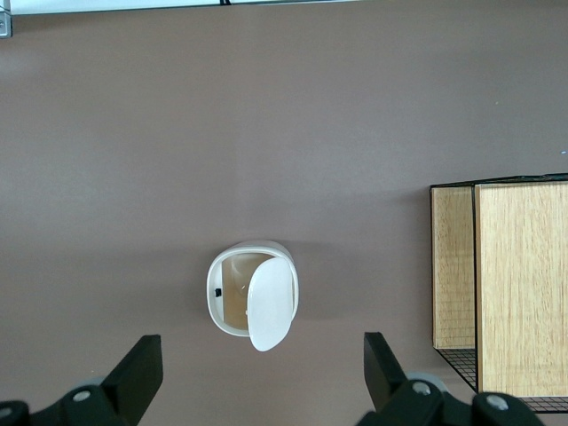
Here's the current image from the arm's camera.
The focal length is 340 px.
point (90,70) depth - 62.6 cm
point (535,162) camera depth - 61.2 cm
range to point (237,247) - 50.2 cm
